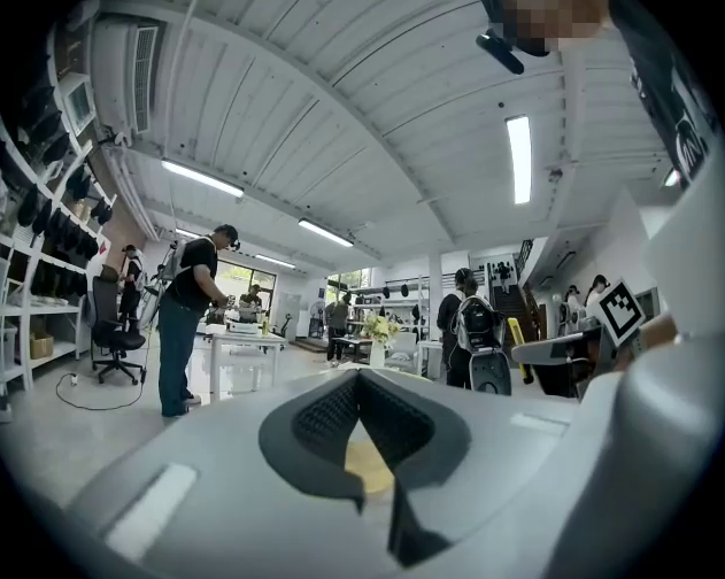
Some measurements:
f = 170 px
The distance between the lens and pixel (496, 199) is 219.0 cm.
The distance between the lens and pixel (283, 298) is 499.6 cm.
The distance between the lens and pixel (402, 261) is 440.5 cm.
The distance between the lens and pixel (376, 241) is 413.4 cm.
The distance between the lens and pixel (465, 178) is 195.8 cm.
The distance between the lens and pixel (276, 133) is 146.0 cm.
